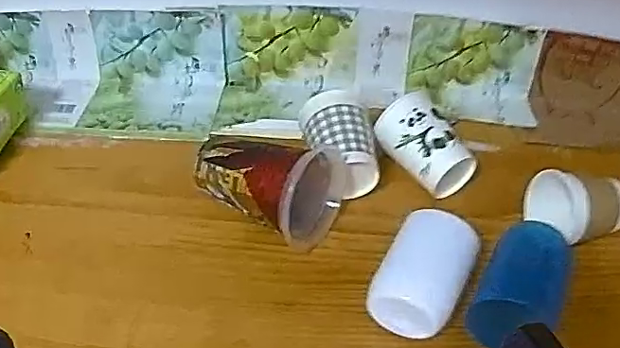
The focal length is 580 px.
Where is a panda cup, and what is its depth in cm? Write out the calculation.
Pixel: (427, 146)
Edge pixels: (387, 107), (465, 184)
Size in the image = √((465 − 387)² + (184 − 107)²) = 110 px
True size ≈ 10.3 cm
Depth = focal length × true size / size in the image = 580 × 10.3 / 110 = 54.3 cm
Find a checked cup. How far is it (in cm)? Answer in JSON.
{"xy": [342, 141], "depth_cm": 50.5}
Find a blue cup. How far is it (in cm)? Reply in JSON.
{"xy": [522, 287], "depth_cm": 37.0}
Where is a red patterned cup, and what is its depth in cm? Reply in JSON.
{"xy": [266, 183], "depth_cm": 45.0}
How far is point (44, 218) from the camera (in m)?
0.515
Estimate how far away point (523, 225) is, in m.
0.428
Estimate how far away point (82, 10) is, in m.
0.629
